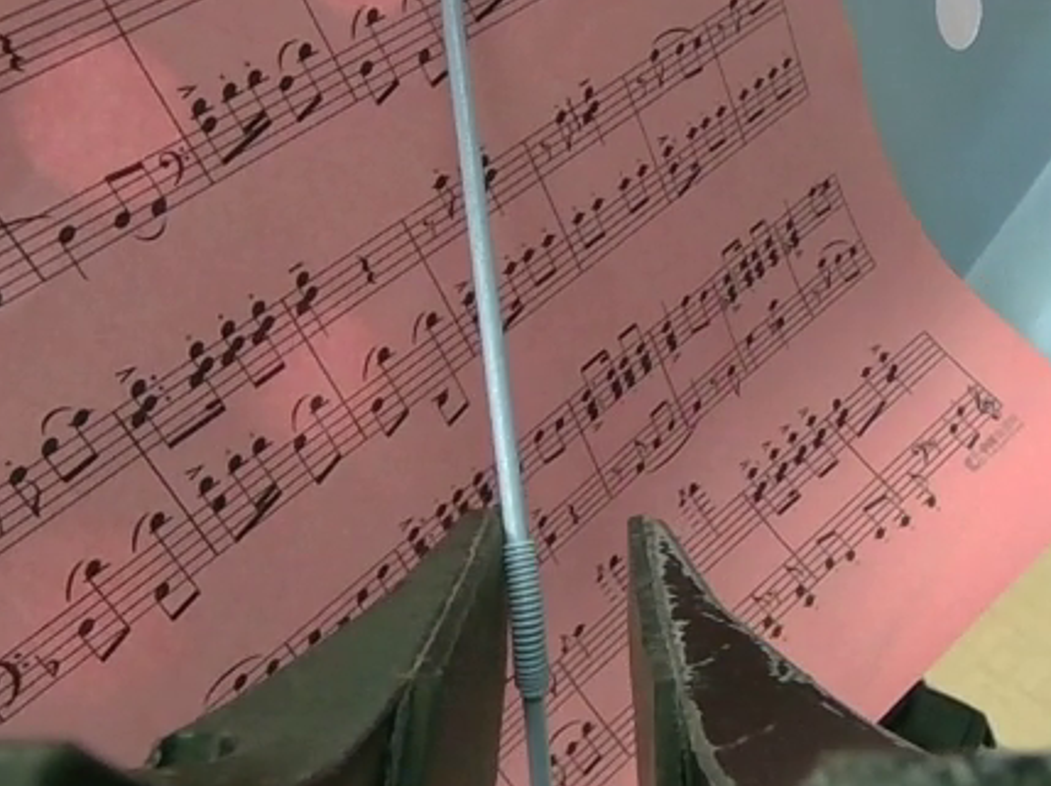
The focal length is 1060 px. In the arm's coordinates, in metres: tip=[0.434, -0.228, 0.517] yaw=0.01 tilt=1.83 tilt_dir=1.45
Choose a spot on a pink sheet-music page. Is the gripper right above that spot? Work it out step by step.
Pink sheet-music page: at (33, 437)
Where the gripper would land: below the picture
Gap right in the picture ~ -0.051 m
Gap up in the picture ~ -0.004 m
Picture right, in the arm's axes = (cos(yaw), sin(yaw)) = (cos(0.01), sin(0.01)) = (1.000, 0.010)
Picture up, in the arm's axes = (-sin(yaw), cos(yaw)) = (-0.010, 1.000)
Move = gap right * picture right + gap up * picture up = -0.051 * (1.000, 0.010) + (-0.004) * (-0.010, 1.000) = (-0.051, -0.005) m
Goal = tip + move = (0.434, -0.228) + (-0.051, -0.005) = (0.383, -0.233) m
Length of the move = sqrt((-0.051)**2 + (-0.005)**2) = 0.051 m
Lined up (within 0.02 m)? 0.051 >= 0.02, so no
